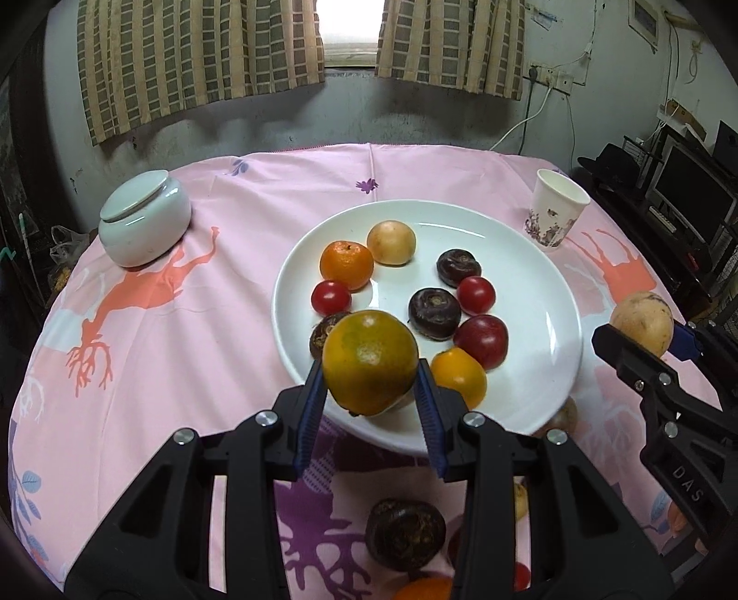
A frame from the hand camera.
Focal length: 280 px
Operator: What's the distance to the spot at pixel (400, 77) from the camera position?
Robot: About 63.7 centimeters
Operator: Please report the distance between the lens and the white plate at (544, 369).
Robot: About 18.5 centimeters
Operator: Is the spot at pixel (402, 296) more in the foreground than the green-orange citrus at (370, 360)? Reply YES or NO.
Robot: NO
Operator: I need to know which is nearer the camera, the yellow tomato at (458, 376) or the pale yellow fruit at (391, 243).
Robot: The yellow tomato
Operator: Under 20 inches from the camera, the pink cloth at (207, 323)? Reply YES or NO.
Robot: YES
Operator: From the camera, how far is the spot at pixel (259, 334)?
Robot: About 21.5 centimeters
